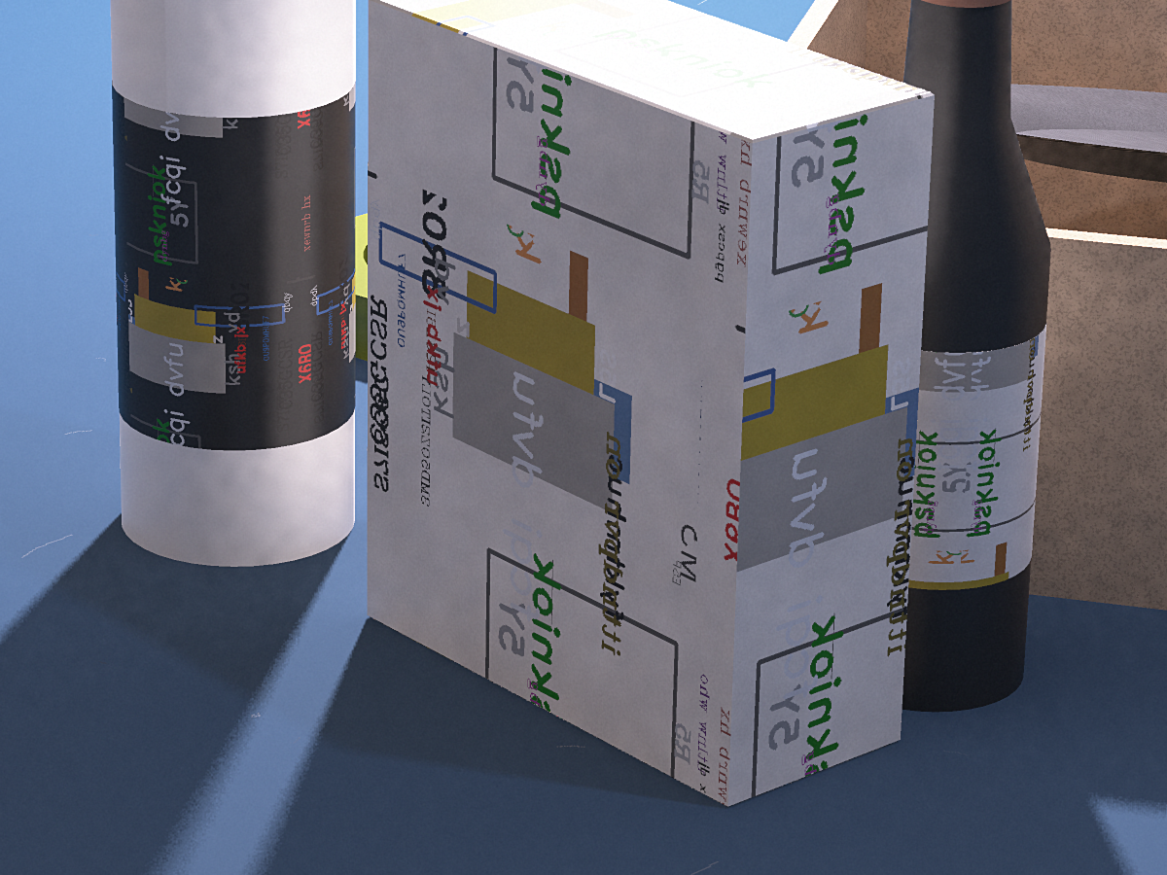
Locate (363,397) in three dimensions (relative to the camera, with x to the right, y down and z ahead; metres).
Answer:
(-0.077, -0.014, 1.538)

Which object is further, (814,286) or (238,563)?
(238,563)

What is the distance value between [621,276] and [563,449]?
2.54 inches

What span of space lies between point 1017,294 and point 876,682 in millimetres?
120

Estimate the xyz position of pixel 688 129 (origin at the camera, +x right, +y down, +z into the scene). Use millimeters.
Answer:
(28, -84, 1196)

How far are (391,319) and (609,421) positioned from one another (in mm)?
99

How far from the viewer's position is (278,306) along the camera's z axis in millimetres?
1372

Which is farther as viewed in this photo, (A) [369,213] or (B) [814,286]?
(A) [369,213]

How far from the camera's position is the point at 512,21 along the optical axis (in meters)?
1.27

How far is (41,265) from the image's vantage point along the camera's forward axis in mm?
1653

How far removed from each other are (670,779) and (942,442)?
0.13m

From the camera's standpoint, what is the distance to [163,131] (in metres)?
1.35

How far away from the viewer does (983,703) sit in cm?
131.9

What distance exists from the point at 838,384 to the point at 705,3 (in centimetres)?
77.5

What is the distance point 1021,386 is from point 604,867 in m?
0.19

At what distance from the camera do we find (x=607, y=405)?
49.29 inches

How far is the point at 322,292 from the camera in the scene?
1.38 metres

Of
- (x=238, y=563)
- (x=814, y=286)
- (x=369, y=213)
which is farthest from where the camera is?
(x=238, y=563)

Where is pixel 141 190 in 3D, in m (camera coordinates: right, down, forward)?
(-0.137, -0.077, 1.365)

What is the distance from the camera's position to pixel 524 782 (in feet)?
4.16

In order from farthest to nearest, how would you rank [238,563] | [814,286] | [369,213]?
[238,563]
[369,213]
[814,286]

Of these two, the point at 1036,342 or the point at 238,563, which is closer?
the point at 1036,342

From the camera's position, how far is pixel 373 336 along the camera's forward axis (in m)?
1.33
